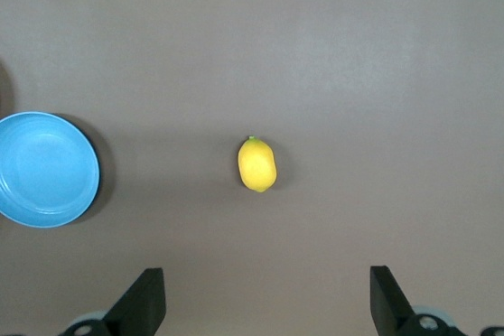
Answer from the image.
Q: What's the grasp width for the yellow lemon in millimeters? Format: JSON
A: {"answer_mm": 60}
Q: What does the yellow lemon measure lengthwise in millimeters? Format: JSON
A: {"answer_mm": 91}
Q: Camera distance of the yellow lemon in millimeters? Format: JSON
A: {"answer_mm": 547}
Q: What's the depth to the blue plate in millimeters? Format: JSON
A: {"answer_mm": 586}
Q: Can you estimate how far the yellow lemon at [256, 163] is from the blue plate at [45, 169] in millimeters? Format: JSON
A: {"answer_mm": 365}
